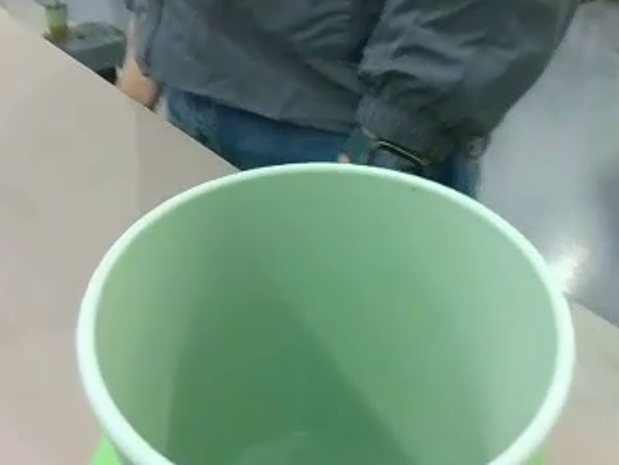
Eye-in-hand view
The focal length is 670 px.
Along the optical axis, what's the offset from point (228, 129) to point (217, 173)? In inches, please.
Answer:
-4.6in
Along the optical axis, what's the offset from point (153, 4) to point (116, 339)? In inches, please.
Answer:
-18.7in
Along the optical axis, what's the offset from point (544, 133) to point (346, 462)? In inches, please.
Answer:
-86.5in
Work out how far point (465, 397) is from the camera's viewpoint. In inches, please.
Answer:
5.2in
